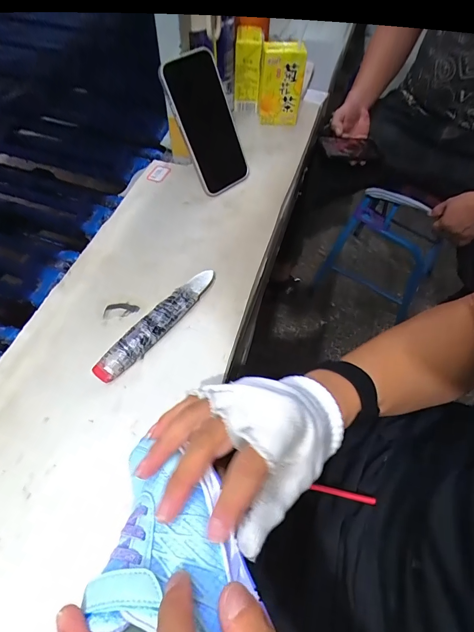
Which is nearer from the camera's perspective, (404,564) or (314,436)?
(314,436)

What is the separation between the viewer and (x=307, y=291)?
1248 millimetres

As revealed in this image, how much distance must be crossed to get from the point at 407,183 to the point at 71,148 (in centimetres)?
78.9

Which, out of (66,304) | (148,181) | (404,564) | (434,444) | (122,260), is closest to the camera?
(404,564)

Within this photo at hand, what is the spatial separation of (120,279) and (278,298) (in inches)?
32.93

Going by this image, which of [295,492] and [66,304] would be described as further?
[66,304]

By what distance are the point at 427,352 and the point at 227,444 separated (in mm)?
225

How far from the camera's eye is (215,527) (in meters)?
0.21

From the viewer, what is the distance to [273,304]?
121.0cm

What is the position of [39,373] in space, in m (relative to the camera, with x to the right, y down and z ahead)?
(-0.198, 0.058, 0.351)

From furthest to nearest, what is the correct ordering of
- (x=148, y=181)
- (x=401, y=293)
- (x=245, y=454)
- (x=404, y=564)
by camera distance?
(x=401, y=293) > (x=148, y=181) > (x=404, y=564) > (x=245, y=454)

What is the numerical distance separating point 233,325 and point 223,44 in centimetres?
46.1

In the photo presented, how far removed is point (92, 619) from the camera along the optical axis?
185mm

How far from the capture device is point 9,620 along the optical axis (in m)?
0.25

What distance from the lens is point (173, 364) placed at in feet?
1.20

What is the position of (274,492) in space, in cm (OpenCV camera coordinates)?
(2.6, 12.0, 23.8)

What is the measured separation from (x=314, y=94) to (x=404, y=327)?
0.63 metres

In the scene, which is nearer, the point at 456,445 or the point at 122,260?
the point at 456,445

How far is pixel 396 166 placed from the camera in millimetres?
823

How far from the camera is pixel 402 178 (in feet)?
2.87

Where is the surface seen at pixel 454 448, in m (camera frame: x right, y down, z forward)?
(0.198, 0.121, 0.319)

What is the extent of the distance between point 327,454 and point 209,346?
0.16 m

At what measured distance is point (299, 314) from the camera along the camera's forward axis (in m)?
1.25
